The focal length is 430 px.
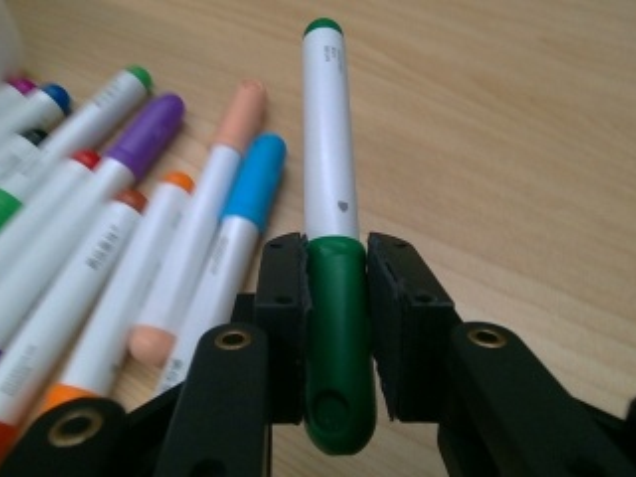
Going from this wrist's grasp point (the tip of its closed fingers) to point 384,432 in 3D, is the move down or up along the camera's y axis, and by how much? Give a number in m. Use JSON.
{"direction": "down", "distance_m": 0.055}

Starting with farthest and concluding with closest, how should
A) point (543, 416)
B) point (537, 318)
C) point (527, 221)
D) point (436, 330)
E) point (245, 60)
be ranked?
point (245, 60) > point (527, 221) > point (537, 318) > point (436, 330) > point (543, 416)

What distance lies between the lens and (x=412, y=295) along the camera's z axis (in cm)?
7.6

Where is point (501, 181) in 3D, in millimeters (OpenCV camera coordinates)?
(80, -25, 192)

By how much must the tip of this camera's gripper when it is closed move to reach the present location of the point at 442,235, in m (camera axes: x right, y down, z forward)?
(0.046, -0.008, 0.064)

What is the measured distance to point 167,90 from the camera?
0.713 ft

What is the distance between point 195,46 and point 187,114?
5.4 cm

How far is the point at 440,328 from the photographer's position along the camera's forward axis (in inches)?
2.93

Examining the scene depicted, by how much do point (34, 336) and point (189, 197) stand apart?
71 mm

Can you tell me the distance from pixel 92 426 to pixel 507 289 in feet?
0.49

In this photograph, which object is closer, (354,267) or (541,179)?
(354,267)

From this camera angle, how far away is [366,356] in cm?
8.7

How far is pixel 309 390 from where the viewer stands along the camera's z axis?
0.08 meters

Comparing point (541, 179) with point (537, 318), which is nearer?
point (537, 318)

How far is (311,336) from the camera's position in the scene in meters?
0.09

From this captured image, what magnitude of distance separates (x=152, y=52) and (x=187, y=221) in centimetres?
12.9

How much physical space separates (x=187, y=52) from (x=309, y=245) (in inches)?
7.05

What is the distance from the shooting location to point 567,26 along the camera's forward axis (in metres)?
0.26

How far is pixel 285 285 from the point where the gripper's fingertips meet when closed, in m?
0.03

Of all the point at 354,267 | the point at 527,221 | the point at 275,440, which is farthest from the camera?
the point at 527,221

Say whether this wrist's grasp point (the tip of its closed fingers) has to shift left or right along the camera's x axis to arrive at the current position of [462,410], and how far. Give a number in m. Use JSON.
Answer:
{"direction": "right", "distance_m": 0.018}

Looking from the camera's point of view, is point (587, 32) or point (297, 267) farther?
point (587, 32)

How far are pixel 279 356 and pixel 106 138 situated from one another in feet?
0.55

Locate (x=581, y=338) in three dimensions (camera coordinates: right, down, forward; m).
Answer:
(0.093, 0.035, 0.155)

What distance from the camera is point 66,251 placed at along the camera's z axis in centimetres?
15.2

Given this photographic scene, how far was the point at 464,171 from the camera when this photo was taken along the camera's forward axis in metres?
0.19

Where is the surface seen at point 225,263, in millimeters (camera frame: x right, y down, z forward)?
(-32, 9, 149)
